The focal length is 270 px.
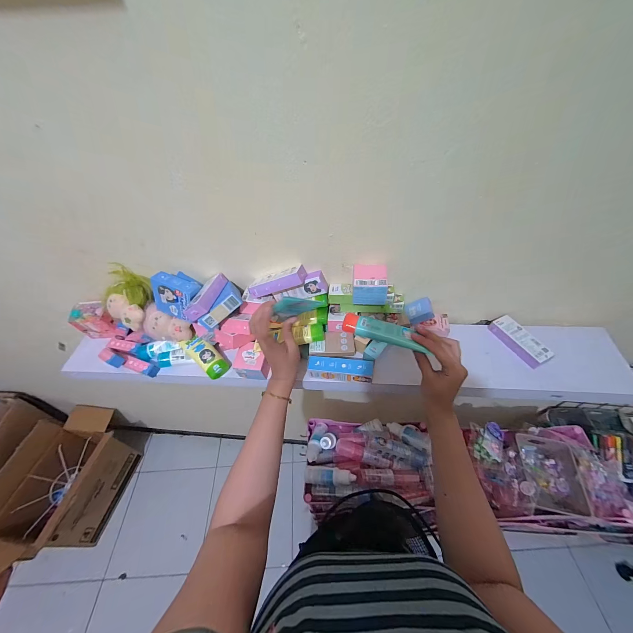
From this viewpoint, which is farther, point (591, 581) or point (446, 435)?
point (591, 581)

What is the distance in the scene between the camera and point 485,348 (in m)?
0.547

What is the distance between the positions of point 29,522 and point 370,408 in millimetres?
1339

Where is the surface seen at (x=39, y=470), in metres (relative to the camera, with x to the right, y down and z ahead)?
(-1.086, 0.604, 1.046)

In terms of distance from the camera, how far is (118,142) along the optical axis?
98.1 cm

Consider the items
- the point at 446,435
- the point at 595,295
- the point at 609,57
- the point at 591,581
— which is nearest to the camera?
the point at 446,435

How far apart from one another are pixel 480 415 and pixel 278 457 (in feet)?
3.043

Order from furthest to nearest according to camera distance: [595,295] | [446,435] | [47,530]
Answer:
1. [47,530]
2. [595,295]
3. [446,435]

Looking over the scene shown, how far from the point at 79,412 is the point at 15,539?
44.2 centimetres

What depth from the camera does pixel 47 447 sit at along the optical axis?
1073 mm

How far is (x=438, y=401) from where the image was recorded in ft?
1.376

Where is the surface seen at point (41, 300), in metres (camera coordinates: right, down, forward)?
(-1.175, -0.068, 1.140)

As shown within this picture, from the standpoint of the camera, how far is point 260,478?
0.403 m

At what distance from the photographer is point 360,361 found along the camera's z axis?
51.4 cm

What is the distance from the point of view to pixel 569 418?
2.792 feet

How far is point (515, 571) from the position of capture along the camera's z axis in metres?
0.337

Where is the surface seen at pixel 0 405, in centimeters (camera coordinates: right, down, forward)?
(-122.4, 34.6, 103.3)

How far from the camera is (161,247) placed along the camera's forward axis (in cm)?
56.3

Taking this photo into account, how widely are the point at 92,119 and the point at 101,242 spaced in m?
0.506

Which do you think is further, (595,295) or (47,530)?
(47,530)

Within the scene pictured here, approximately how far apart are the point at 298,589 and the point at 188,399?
52.46 inches

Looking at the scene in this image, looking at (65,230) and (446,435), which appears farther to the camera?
(65,230)

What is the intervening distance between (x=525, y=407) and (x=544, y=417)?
0.054 m
